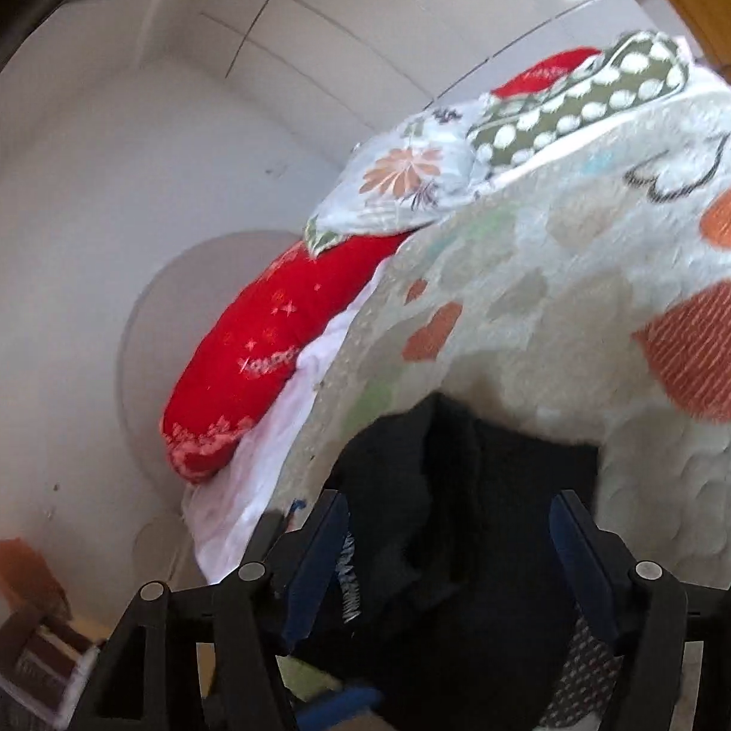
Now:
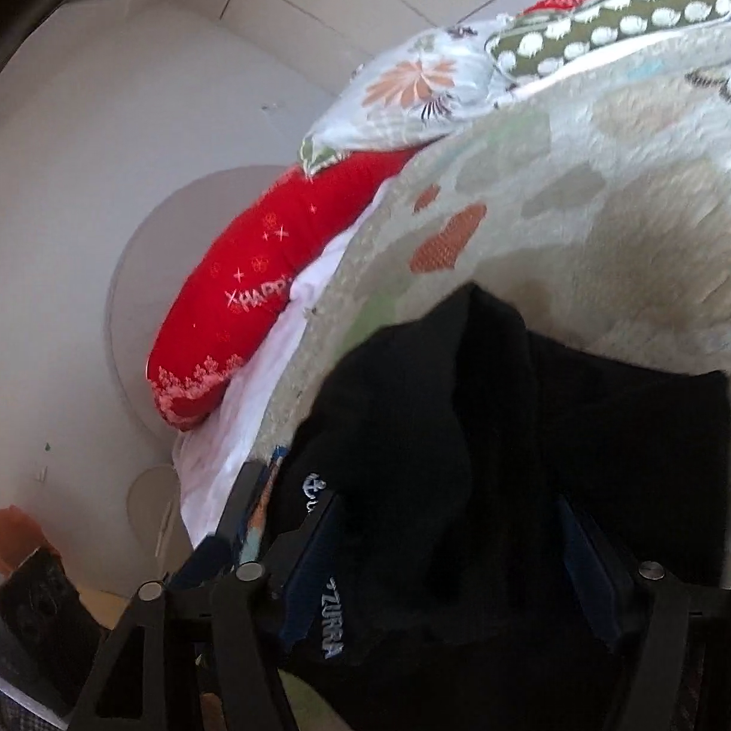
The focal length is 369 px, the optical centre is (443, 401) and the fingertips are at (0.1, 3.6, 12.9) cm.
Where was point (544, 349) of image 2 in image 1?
[484, 433]
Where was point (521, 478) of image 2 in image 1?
[466, 510]
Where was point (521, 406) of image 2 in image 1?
[466, 469]
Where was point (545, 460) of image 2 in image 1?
[481, 500]
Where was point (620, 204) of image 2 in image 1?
[554, 312]
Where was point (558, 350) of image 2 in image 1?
[496, 433]
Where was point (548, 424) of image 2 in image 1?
[483, 479]
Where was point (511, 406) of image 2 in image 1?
[461, 470]
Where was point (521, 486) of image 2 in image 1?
[466, 514]
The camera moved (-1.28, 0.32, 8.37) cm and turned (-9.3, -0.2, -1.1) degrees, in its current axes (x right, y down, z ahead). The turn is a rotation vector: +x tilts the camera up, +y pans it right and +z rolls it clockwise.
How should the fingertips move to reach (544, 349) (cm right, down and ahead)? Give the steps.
Same point in image 1: (484, 433)
Lens distortion: small
Without the rotation = (484, 433) rotated by (9.3, 0.2, 1.1) degrees = (485, 374)
Disparity in x = 485 - 544 = -59 px
Pixels from centre = 485 - 443 = 42 px
Depth = (focal length · move right - pixels from centre · move ahead) / disparity = (369 · (-1.28) - 42 · 8.37) / (-59) = (-472.32 - 351.54) / (-59) = -823.86 / (-59) = 14.0 cm
Right of the camera ≈ 4.0 cm
Down from the camera ≈ -2.0 cm
From the fingertips = (right, down, depth) - fingertips = (4.0, -2.0, 14.0) - (0.1, 3.6, 12.9) = (3.9, -5.6, 1.1) cm
Would the fingertips close on that exact spot? no
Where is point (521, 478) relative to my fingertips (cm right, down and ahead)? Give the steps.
Same point in image 1: (466, 510)
Lens distortion: small
Without the rotation = (466, 510) rotated by (9.3, 0.2, 1.1) degrees = (465, 448)
Disparity in x = 465 - 521 = -56 px
Pixels from centre = 465 - 443 = 22 px
Depth = (focal length · move right - pixels from centre · move ahead) / disparity = (369 · (-1.28) - 22 · 8.37) / (-56) = (-472.32 - 184.14) / (-56) = -656.46 / (-56) = 11.7 cm
Right of the camera = (x - centre x) · depth / focal length = (521 - 443) · 11.7 / 369 = 2.5 cm
Down from the camera = (y - centre y) · depth / focal length = (478 - 401) · 11.7 / 369 = 2.4 cm
From the fingertips = (right, down, depth) - fingertips = (2.5, 2.4, 11.7) - (0.1, 3.6, 12.9) = (2.4, -1.2, -1.2) cm
Would the fingertips close on that exact spot? maybe
